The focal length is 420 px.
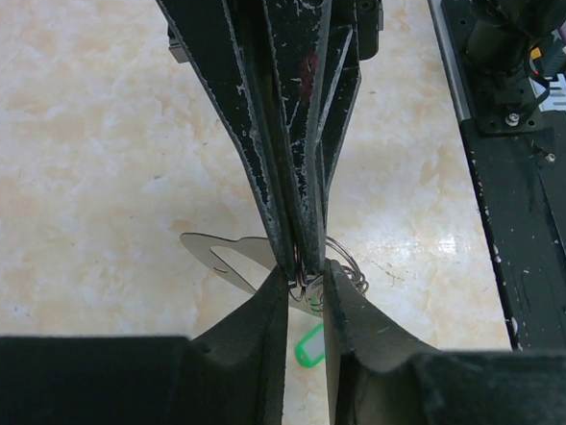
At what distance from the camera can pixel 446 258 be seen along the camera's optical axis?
1.198 feet

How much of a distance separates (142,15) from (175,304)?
0.34 m

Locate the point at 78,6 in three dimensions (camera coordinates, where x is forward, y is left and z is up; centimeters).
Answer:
(49.3, 23.6, 23.8)

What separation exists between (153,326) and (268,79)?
29.1 centimetres

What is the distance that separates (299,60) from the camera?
100 mm

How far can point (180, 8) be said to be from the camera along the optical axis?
0.10 m

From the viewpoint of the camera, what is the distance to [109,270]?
1.199 feet

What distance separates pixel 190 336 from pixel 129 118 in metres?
0.23

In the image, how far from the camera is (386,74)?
44.8cm

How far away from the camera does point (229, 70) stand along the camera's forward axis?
4.10 inches

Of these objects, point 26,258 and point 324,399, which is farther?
point 26,258

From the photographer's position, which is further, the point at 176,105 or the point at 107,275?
the point at 176,105

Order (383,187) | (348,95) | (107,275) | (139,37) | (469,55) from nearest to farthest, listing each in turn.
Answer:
(348,95), (107,275), (383,187), (469,55), (139,37)

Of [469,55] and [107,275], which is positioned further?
[469,55]

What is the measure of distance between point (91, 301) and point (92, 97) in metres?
0.21

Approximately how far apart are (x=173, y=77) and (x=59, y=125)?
123mm

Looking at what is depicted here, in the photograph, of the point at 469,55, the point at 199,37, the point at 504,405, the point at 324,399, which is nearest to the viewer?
the point at 504,405

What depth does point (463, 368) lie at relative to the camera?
0.03 metres

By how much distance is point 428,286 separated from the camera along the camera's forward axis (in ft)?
1.17

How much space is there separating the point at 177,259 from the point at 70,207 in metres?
0.11

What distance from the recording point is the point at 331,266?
0.14 meters

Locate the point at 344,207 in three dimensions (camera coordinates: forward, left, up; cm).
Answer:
(38.7, -5.8, 0.5)

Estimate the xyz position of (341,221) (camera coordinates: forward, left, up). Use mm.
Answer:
(381, -54, -8)
